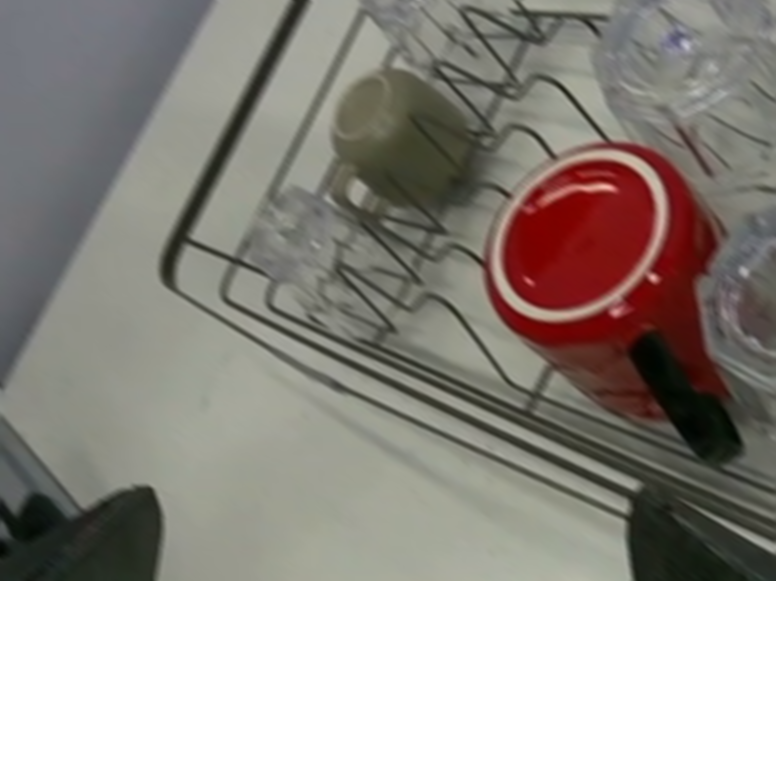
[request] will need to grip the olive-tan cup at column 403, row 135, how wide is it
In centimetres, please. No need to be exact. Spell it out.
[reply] seven centimetres
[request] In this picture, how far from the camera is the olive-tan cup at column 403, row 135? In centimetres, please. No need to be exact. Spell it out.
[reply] forty-seven centimetres
